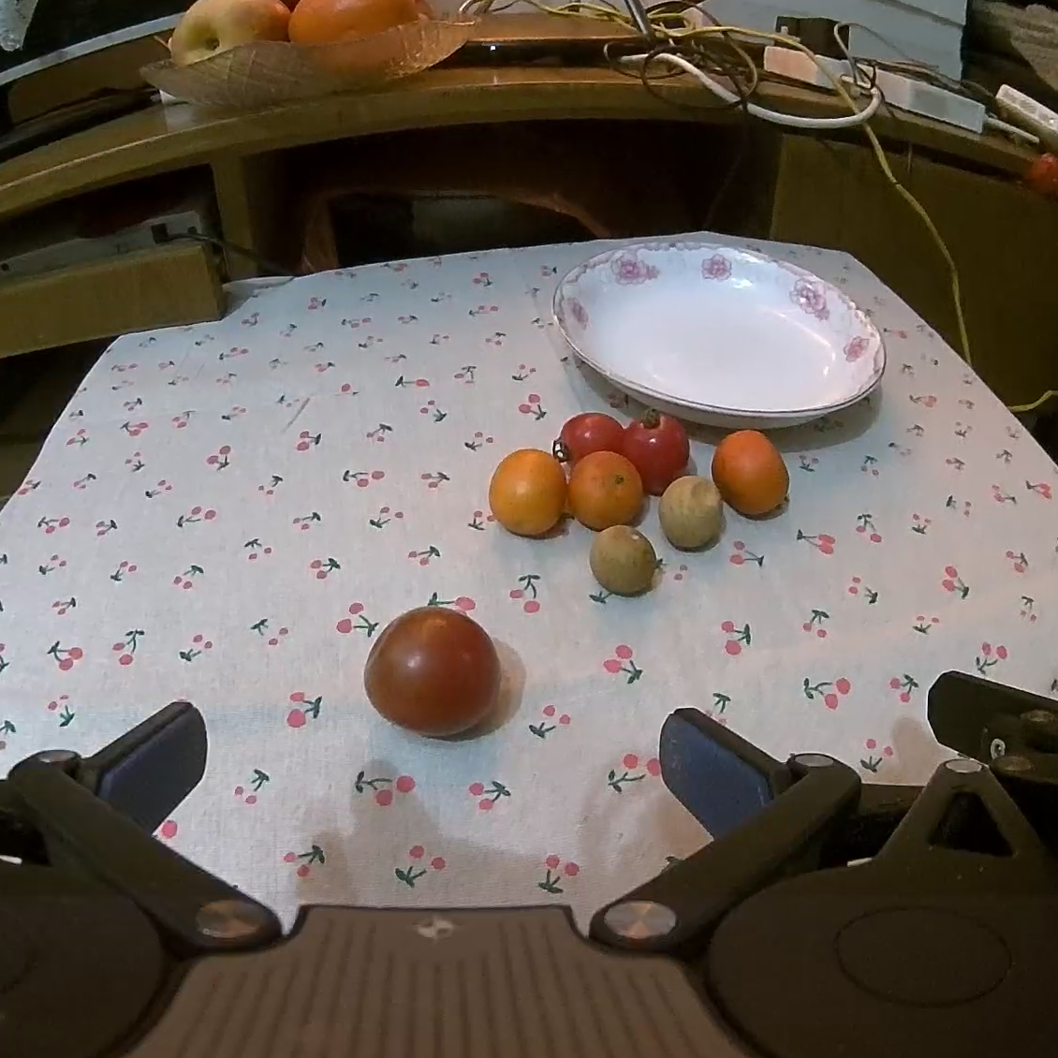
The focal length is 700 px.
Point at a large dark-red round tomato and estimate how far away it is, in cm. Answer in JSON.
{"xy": [433, 670], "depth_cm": 20.3}
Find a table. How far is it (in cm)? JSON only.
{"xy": [242, 500], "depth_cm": 31.4}
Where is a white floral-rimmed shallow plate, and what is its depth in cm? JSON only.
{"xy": [719, 345], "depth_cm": 35.7}
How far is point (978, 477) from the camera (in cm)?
27.5
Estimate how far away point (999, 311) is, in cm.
46.3
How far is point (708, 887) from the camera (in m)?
0.064
